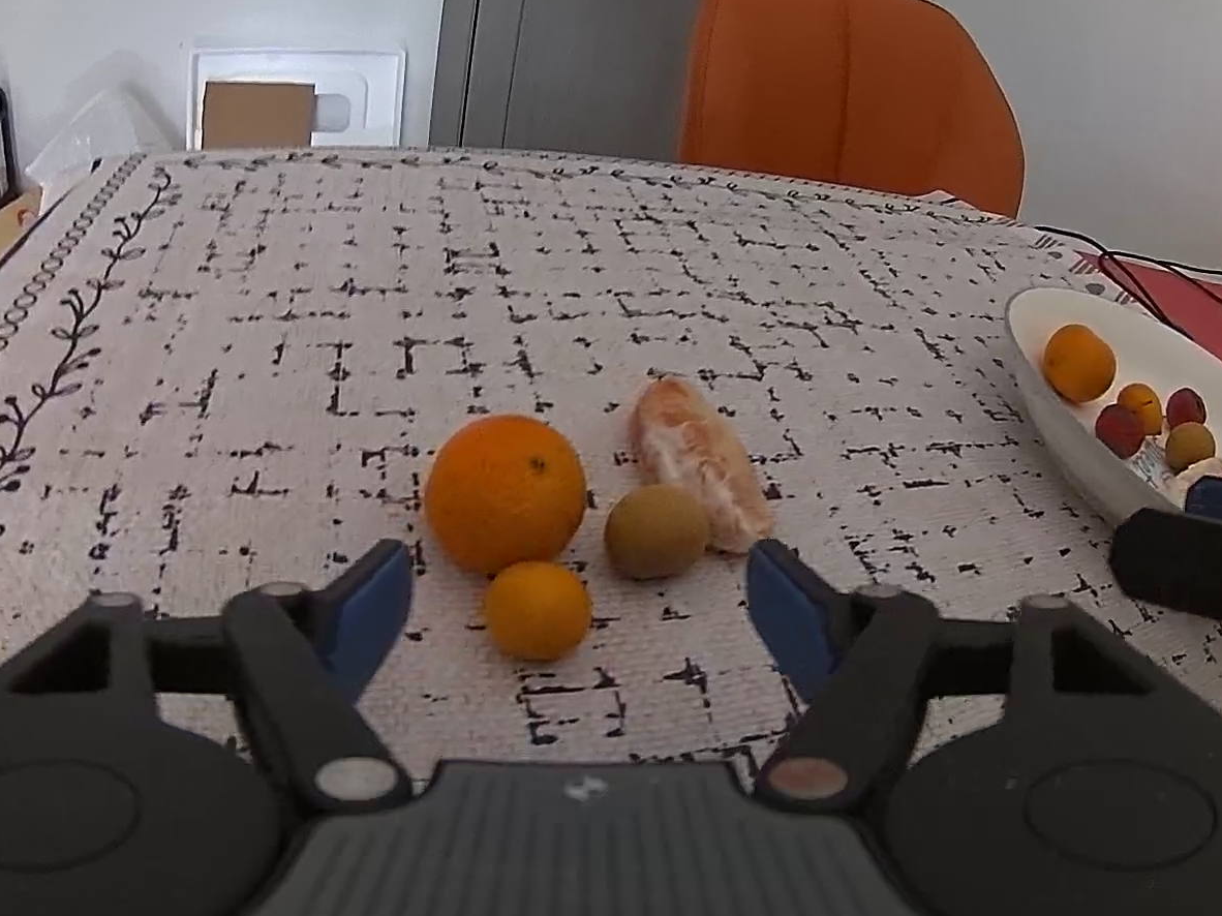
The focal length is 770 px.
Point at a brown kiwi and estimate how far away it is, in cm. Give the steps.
Location: (654, 530)
Edge pixels: (604, 538), (708, 524)
Apparent size = √((708 − 604)² + (538 − 524)²) = 105 px
Real size ≈ 2.8 cm
Depth = focal length × real size / apparent size = 770 × 2.8 / 105 = 20.5 cm
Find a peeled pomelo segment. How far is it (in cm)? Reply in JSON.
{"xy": [701, 463], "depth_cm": 22.0}
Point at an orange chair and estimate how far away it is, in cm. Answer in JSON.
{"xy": [841, 81], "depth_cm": 78.3}
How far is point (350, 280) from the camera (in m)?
0.306
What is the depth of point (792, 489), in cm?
24.7
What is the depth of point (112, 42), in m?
1.313
